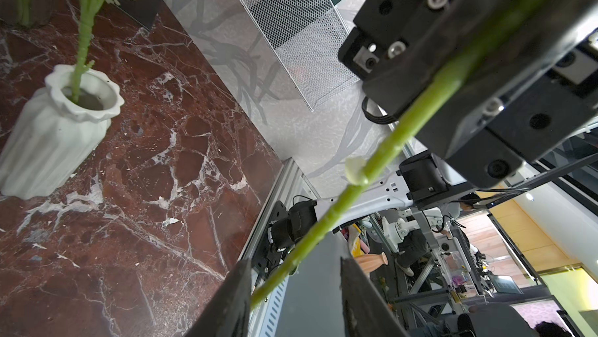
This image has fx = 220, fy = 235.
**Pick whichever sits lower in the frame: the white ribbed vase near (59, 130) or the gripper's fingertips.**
The gripper's fingertips are lower in the frame.

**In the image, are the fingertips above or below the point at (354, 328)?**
The fingertips appear above the point at (354, 328) in the image.

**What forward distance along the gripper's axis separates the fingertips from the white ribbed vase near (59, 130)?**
Along the tool axis, the white ribbed vase near (59, 130) sits beyond the tool tip by 11.4 centimetres.

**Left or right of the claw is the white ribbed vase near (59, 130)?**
To line up with the white ribbed vase near (59, 130), the gripper must shift left.

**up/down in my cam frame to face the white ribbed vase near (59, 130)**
In this camera frame, the fingers aim at the white ribbed vase near (59, 130) once they move up.

